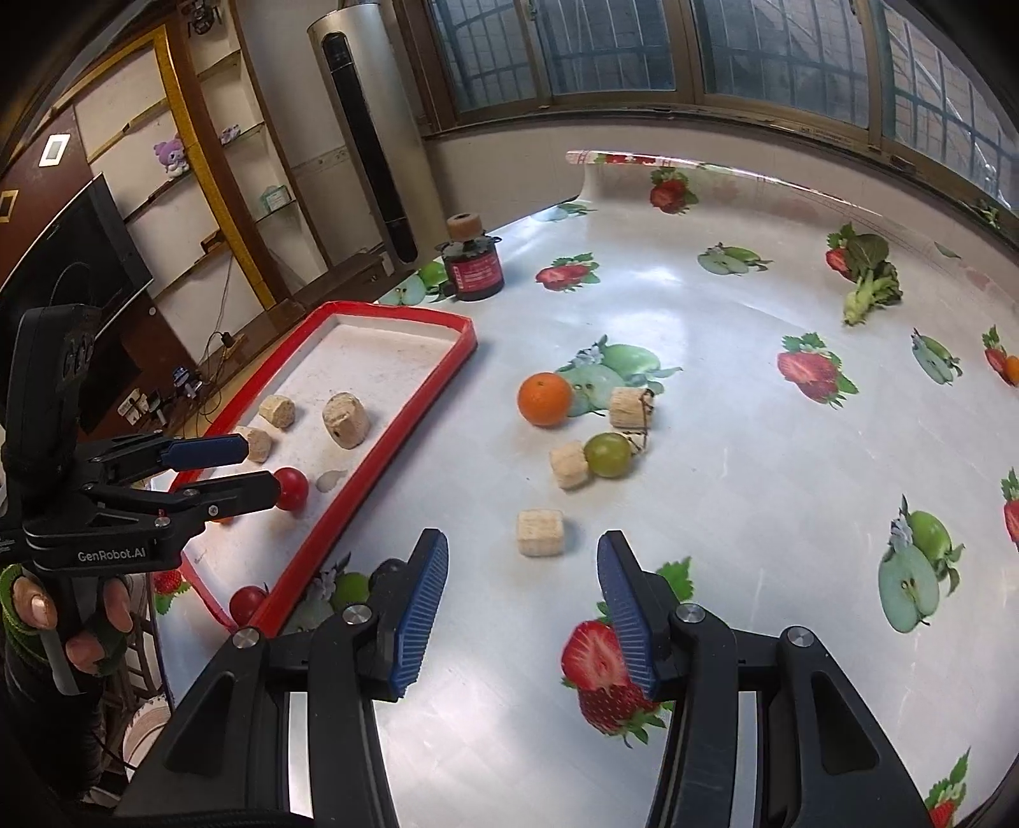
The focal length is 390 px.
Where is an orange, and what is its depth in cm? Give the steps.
Location: (545, 399)
Edge pixels: (516, 400), (572, 400)
Size in the image = 572 - 516 = 56 px
Real size ≈ 3.7 cm
Depth = focal length * real size / size in the image = 390 * 3.7 / 56 = 25.8 cm
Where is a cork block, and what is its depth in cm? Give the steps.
Location: (540, 532)
Edge pixels: (516, 533), (566, 533)
Size in the image = 566 - 516 = 50 px
Real size ≈ 2.5 cm
Depth = focal length * real size / size in the image = 390 * 2.5 / 50 = 19.5 cm
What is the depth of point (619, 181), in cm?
49.8
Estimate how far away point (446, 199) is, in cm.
191.7
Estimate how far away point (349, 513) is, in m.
0.24
